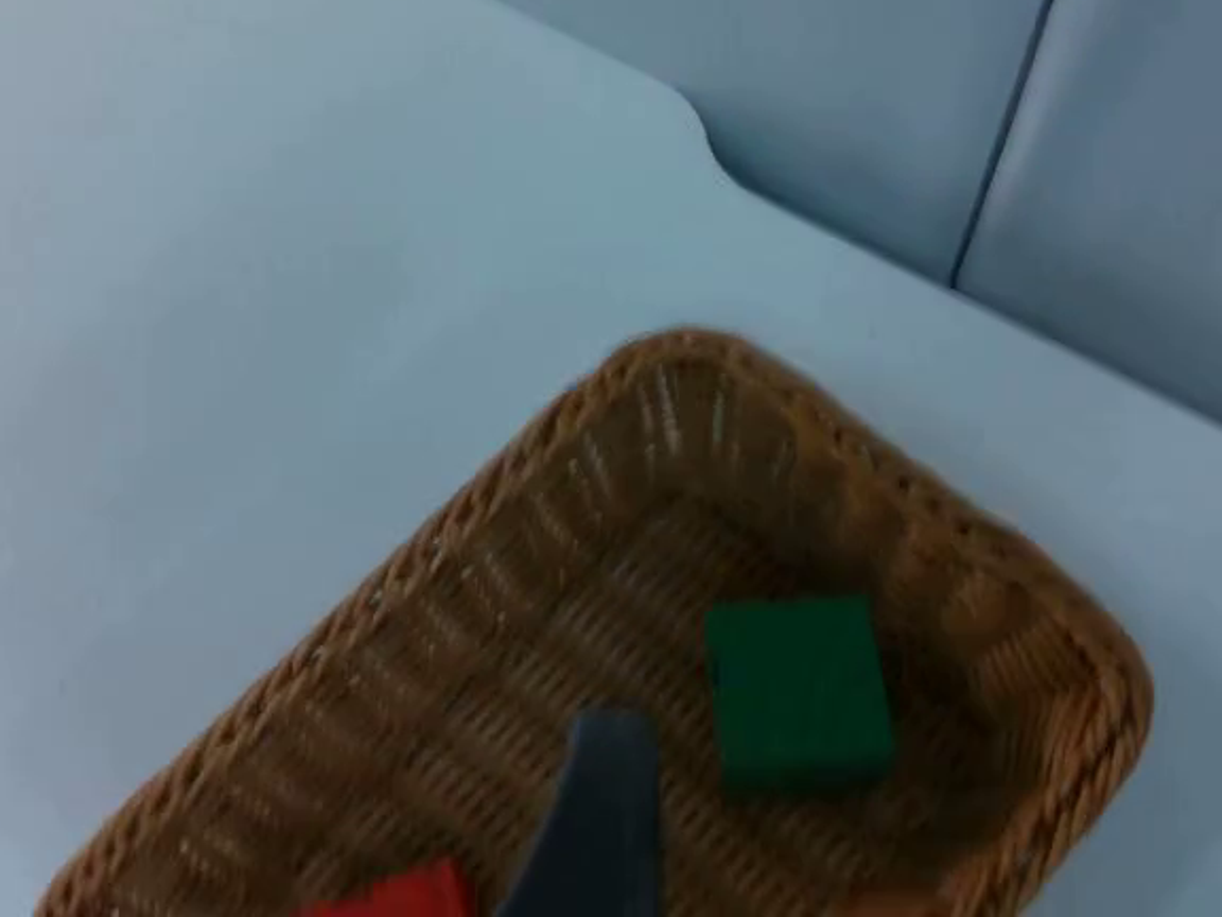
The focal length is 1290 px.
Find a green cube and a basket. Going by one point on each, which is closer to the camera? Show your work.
Green cube: at (800, 695), depth ≈ 36.5 cm
Basket: at (696, 476), depth ≈ 44.2 cm
Comparison: 36.5 < 44.2
Answer: green cube
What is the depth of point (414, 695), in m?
0.418
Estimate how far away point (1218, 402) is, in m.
0.484
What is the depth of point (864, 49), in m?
0.451
